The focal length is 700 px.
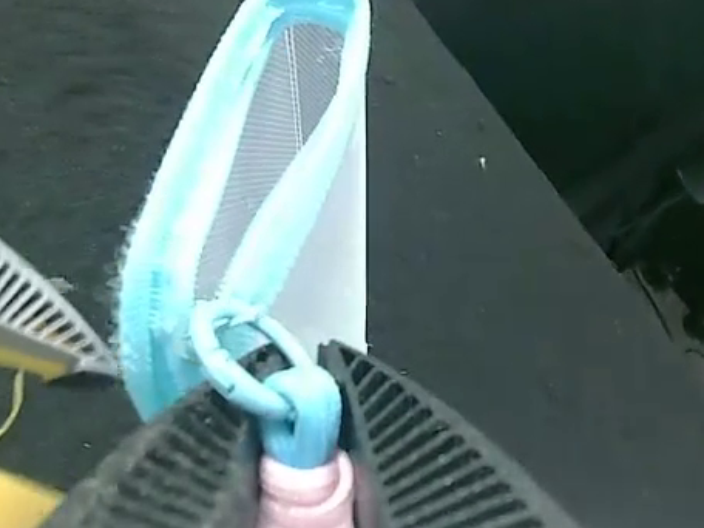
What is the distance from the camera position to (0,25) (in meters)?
0.363

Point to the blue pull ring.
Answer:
[241, 354]

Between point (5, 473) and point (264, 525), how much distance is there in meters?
0.205

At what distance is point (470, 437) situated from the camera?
10.2 centimetres

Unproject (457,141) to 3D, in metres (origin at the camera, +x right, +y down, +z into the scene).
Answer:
(0.074, -0.086, 0.486)

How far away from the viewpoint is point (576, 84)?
68.0cm

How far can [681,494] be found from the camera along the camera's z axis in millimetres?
418

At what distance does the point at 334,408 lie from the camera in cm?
11.0

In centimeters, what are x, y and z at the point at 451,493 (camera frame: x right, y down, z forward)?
(1.3, 3.0, 9.2)

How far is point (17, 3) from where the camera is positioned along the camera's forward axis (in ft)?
1.229

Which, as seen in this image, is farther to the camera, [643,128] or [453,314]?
[643,128]

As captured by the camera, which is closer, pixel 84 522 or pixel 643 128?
pixel 84 522

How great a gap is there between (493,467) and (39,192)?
292 millimetres

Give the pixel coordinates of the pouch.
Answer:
(257, 150)

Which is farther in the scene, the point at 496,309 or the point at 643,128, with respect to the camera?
the point at 643,128

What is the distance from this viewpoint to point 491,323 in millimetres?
417

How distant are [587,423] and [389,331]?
0.437 feet

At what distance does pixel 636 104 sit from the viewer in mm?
653
